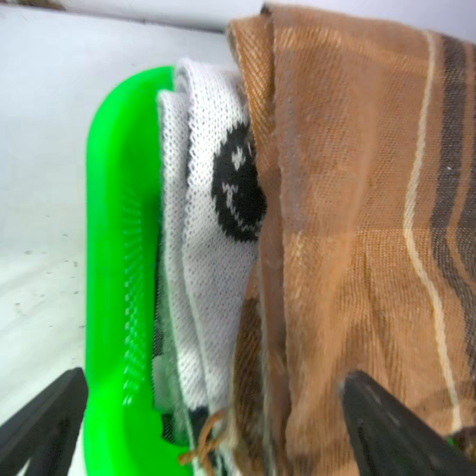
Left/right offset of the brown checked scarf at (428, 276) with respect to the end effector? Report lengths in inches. Right: 4.7 inches
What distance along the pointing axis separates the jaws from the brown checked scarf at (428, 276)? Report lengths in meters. Approximately 0.065 meters
